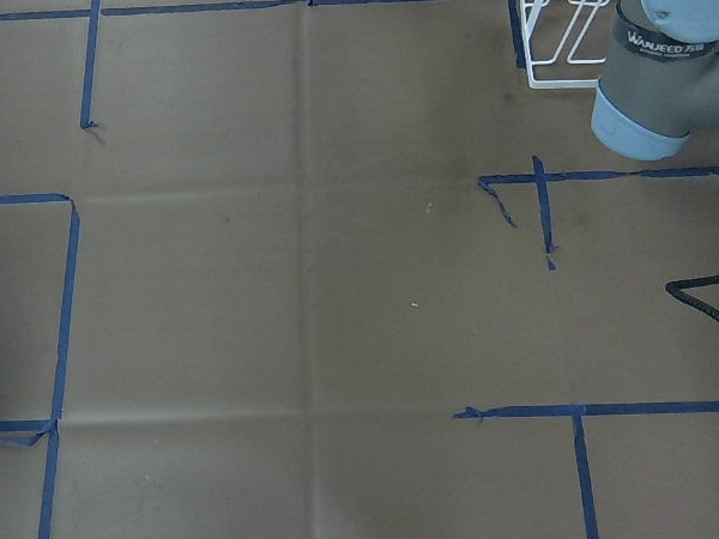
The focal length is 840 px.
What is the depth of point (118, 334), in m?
0.831
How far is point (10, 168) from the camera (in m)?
0.910
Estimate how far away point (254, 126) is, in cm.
91.7
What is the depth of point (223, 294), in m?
0.839
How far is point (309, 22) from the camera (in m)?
0.974
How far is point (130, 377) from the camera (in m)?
0.809
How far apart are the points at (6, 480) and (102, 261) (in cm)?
22.7
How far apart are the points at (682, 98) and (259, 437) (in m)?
0.463
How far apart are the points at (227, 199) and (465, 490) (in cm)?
36.8
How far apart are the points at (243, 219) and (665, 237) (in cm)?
42.6
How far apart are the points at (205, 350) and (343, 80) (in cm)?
33.7
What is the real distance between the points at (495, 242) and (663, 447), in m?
0.240
